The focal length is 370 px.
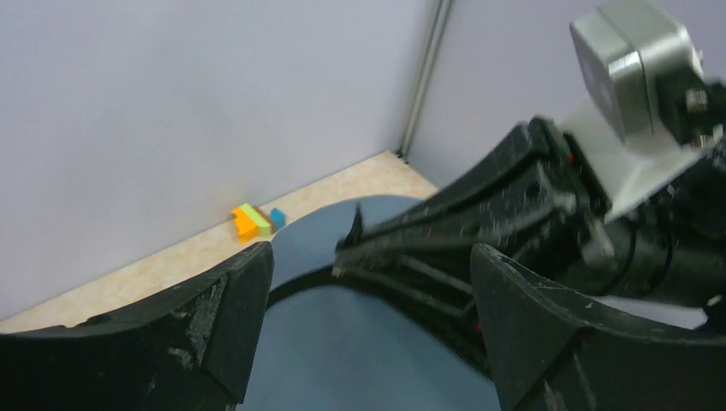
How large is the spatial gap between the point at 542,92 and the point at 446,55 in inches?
9.38

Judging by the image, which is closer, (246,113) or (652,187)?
(652,187)

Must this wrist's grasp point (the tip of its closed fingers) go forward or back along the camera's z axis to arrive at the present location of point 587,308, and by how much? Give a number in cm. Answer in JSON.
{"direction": "back", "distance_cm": 6.7}

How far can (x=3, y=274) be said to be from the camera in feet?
1.698

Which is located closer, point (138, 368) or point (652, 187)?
point (138, 368)

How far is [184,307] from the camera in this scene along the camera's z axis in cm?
8.2

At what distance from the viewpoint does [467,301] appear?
205mm

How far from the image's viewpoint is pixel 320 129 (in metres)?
0.793

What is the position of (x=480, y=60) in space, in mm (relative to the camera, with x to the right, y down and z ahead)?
(240, -313, 793)

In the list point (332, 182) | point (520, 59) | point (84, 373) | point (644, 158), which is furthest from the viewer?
point (332, 182)

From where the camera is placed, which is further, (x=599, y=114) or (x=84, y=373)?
(x=599, y=114)

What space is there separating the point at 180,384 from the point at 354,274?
140mm

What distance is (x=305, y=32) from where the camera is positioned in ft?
2.036

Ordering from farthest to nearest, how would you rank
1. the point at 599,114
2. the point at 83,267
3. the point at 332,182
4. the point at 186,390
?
the point at 332,182, the point at 83,267, the point at 599,114, the point at 186,390

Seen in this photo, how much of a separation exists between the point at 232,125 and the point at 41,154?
0.259 meters

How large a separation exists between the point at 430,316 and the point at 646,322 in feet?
0.489

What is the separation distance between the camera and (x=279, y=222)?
0.747m

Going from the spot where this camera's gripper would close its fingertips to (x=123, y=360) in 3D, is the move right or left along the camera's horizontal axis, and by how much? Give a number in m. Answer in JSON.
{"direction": "left", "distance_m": 0.040}

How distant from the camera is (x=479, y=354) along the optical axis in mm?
204

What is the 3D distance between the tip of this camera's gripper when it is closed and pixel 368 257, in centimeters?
5.3

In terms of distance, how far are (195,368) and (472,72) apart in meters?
0.850

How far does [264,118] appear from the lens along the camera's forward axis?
2.204 feet

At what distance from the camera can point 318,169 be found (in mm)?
868

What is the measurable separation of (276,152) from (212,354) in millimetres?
683

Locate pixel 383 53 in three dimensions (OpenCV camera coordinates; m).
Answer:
(0.030, -0.322, 0.782)

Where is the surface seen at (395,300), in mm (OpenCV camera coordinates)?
(16, 57, 222)

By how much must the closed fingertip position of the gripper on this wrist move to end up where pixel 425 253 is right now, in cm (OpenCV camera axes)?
(2.9, 0.5, 4.4)
